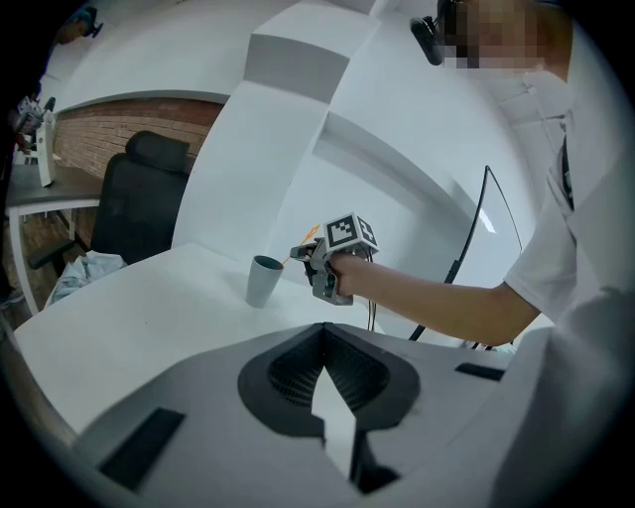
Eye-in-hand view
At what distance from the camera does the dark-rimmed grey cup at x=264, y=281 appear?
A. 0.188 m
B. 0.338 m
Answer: B.
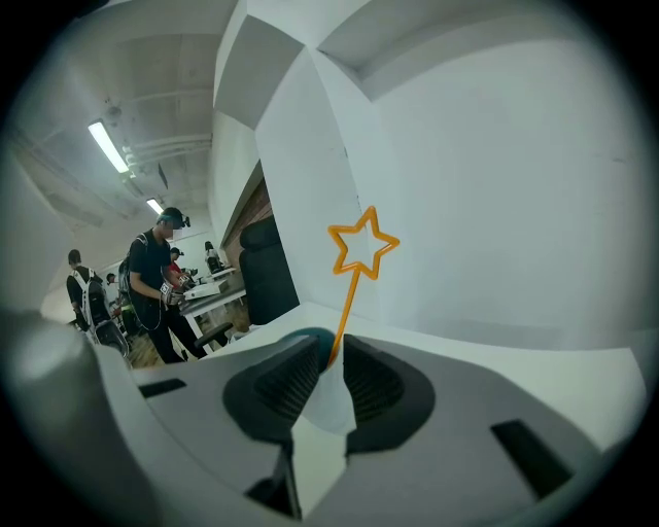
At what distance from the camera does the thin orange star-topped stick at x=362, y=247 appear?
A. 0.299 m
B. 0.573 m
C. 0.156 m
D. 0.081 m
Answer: A.
